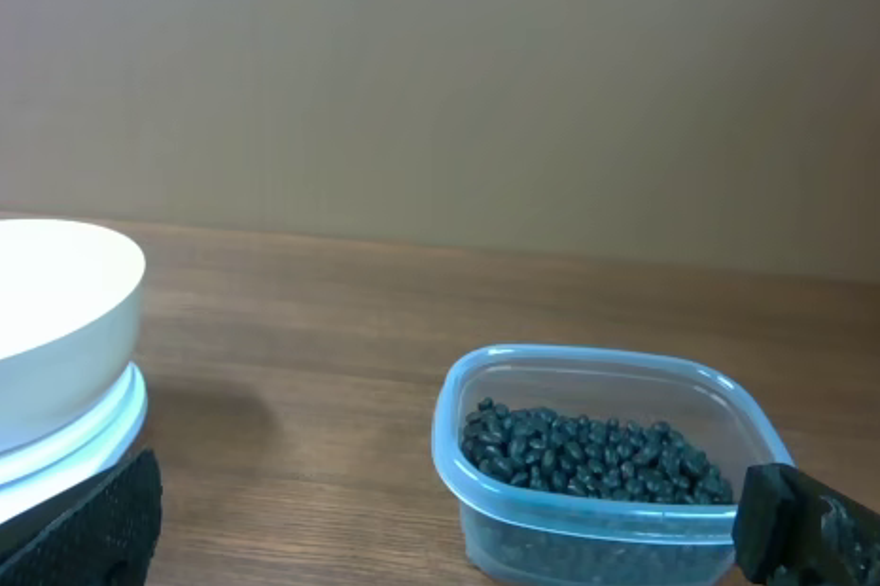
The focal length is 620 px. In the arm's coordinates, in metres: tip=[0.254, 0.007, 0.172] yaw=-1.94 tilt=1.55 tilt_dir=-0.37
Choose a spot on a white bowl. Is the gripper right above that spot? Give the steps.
White bowl: pixel (0, 299)
Where the gripper would land: below the picture
Offset right in the picture ≈ -0.269 m
Offset up in the picture ≈ 0.249 m
Picture right, in the arm's axes = (cos(yaw), sin(yaw)) = (cos(-1.94), sin(-1.94)) = (-0.361, -0.933)
Picture up, in the arm's axes = (-sin(yaw), cos(yaw)) = (0.933, -0.361)
Move = offset right × picture right + offset up × picture up = -0.269 × (-0.361, -0.933) + 0.249 × (0.933, -0.361) = (0.329, 0.161) m
Target = tip + move = (0.254, 0.007) + (0.329, 0.161) = (0.583, 0.168) m
Length of the move = √(0.329² + 0.161²) = 0.366 m
Lined up (within 0.02 m)? 0.366 ≥ 0.02, so no
